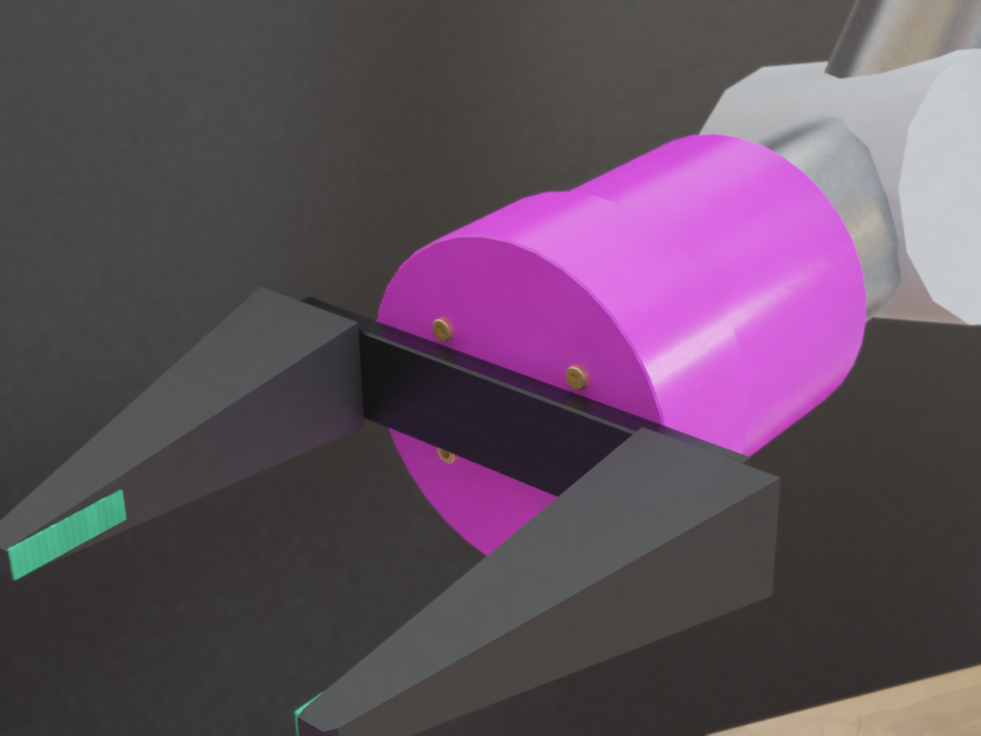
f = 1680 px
<question>Depth of the point at x=433, y=578 from the viewer?</question>
<answer>Approx. 25.3 inches</answer>
<question>Depth of the point at x=555, y=563 from the viewer?</question>
<answer>Approx. 10.9 inches</answer>
<question>Depth of the point at x=424, y=589 from the viewer?</question>
<answer>Approx. 25.3 inches</answer>
<question>Depth of the point at x=813, y=297 from the viewer?</question>
<answer>Approx. 14.0 inches</answer>
<question>Depth of the point at x=535, y=554 from the viewer?</question>
<answer>Approx. 11.0 inches</answer>
<question>Depth of the point at x=235, y=451 from the viewer?</question>
<answer>Approx. 13.1 inches</answer>
